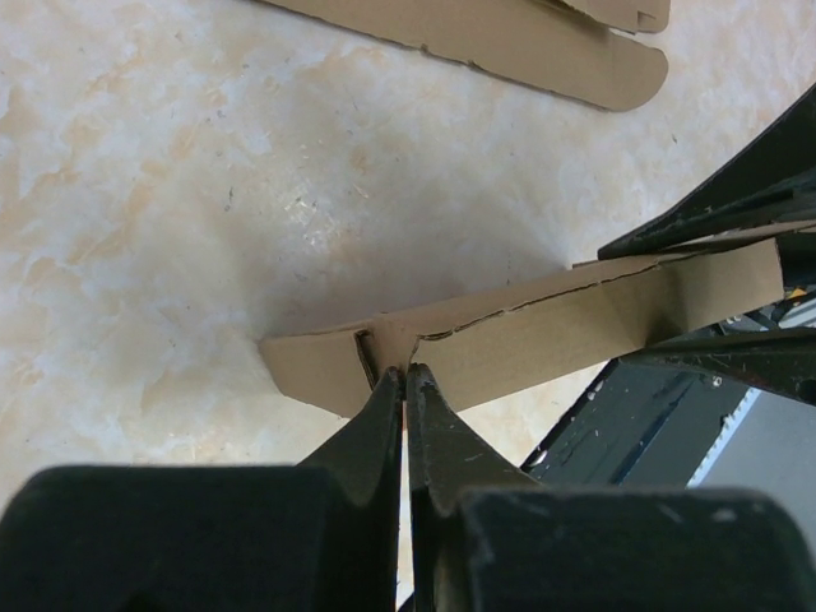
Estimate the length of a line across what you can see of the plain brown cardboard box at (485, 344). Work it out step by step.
Actual size ≈ 22.1 cm
Endpoints: (283, 393), (780, 275)
Size in the image = √((780 − 283)² + (393 − 275)²) = 511 px
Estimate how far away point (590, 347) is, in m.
0.188
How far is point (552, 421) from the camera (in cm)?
35.9
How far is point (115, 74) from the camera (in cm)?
24.4
